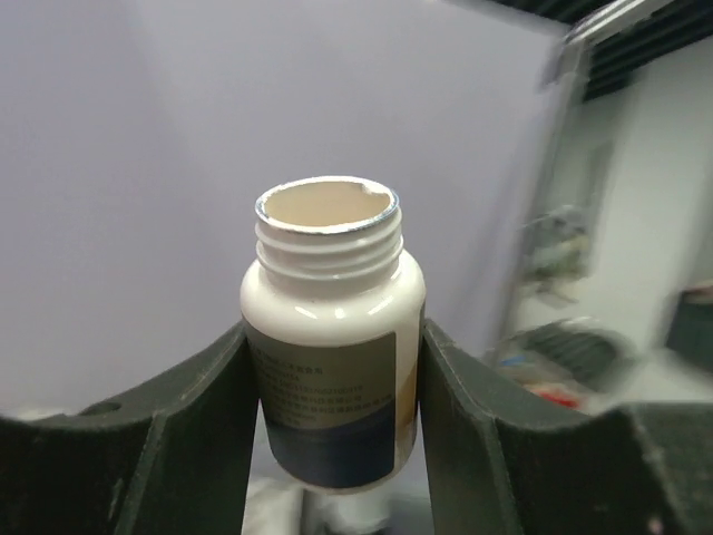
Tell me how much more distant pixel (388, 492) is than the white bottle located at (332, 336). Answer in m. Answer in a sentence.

The offset in depth of pixel (388, 492) relative to the white bottle located at (332, 336) is 0.775 m.

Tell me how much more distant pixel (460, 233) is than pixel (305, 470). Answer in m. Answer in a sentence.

The offset in depth of pixel (460, 233) relative to pixel (305, 470) is 0.574 m.

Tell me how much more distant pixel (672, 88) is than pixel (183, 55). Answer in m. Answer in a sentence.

The offset in depth of pixel (672, 88) relative to pixel (183, 55) is 2.102 m.

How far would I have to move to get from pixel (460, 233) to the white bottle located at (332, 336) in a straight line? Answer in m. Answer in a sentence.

Taking depth into account, pixel (460, 233) and the white bottle located at (332, 336) are 0.625 m apart.

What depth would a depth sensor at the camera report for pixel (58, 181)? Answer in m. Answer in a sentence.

Relative to the camera, pixel (58, 181) sits at a depth of 0.671 m.

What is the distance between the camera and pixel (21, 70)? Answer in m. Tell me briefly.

Pixel (21, 70) appears at a camera distance of 0.593 m.

